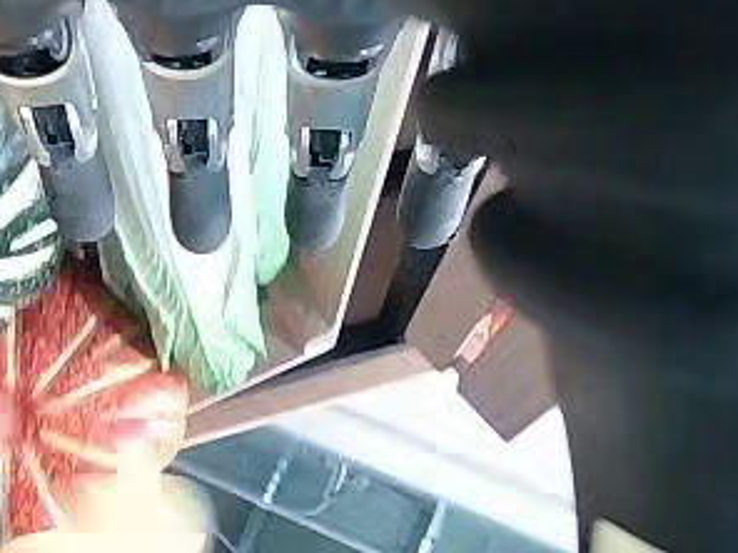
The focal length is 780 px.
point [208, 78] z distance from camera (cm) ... 14
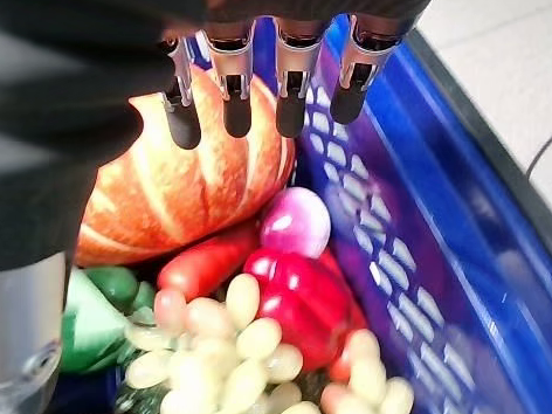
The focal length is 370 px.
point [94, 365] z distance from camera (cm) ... 23
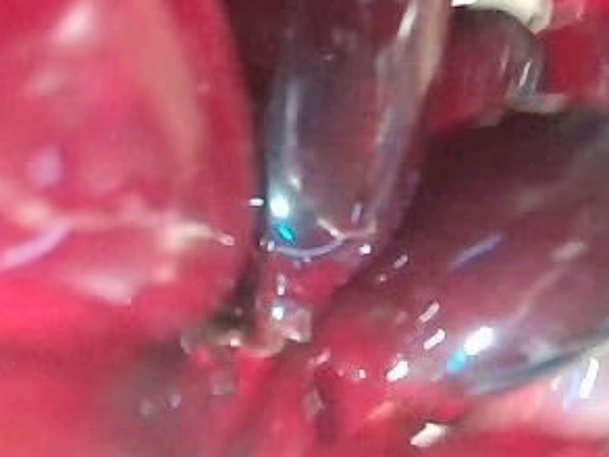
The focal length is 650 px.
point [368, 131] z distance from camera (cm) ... 7
